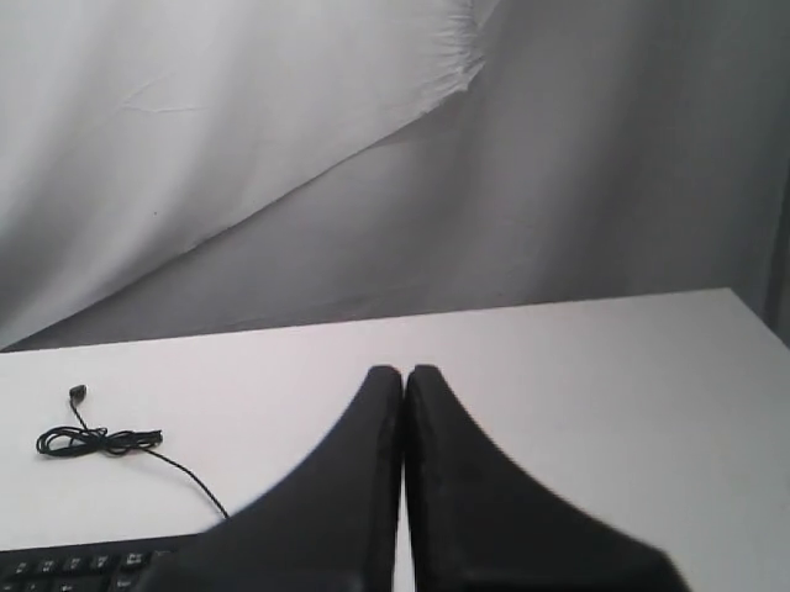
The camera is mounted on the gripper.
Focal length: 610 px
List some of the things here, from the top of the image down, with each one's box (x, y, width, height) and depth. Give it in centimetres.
white fabric curtain: [20, 0, 770, 347], 89.7 cm
white fabric curtain: [0, 0, 481, 348], 87.2 cm
coiled black cable: [36, 385, 192, 134], 56.9 cm

